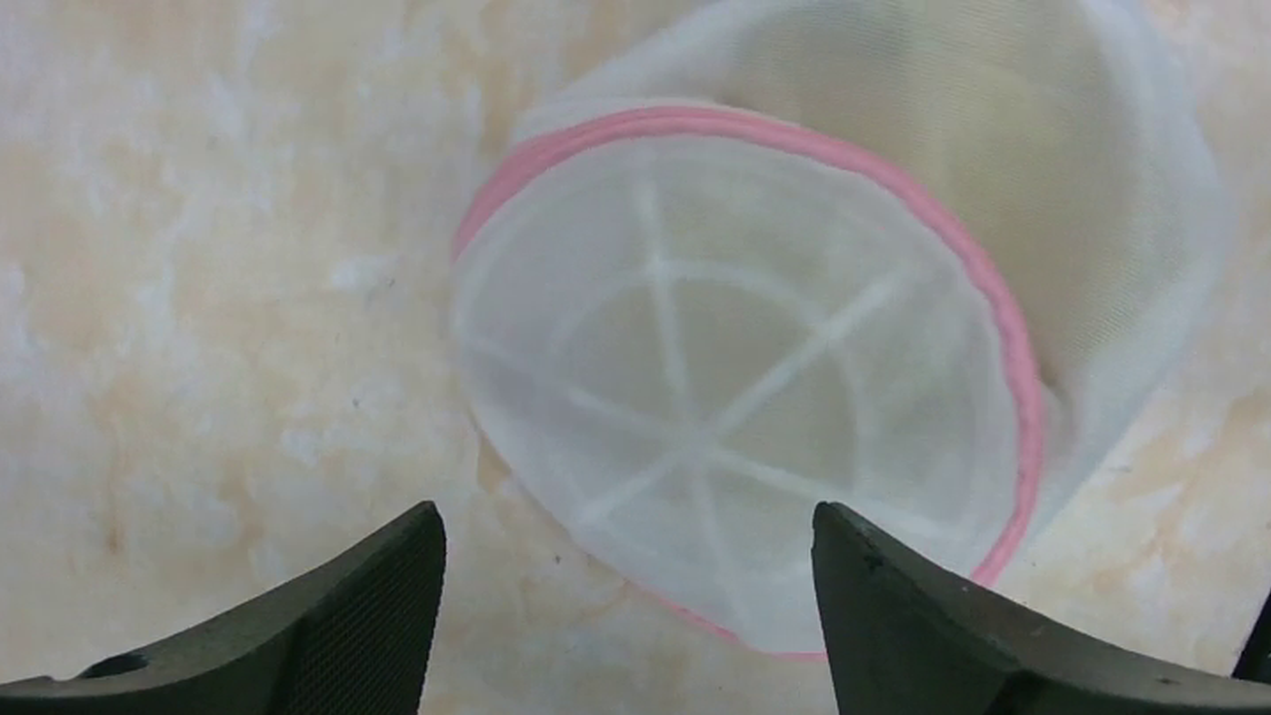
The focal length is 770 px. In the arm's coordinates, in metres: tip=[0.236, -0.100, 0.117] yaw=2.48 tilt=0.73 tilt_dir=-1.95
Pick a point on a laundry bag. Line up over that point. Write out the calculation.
Laundry bag: at (843, 238)
Spot straight below the gripper: (680, 463)
Gap right in the image ≈ 0.039 m
Gap up in the image ≈ 0.057 m
Image right, in the arm's axes = (cos(yaw), sin(yaw)) = (cos(2.48), sin(2.48)) = (-0.789, 0.614)
Image up, in the arm's axes = (-sin(yaw), cos(yaw)) = (-0.614, -0.789)
Move = gap right × image right + gap up × image up = 0.039 × (-0.789, 0.614) + 0.057 × (-0.614, -0.789) = (-0.066, -0.021) m
New position = tip + move = (0.236, -0.100) + (-0.066, -0.021) = (0.170, -0.121) m
Length of the move = √((-0.066)² + (-0.021)²) = 0.069 m
Lined up already (within 0.02 m)? 0.069 ≥ 0.02, so no
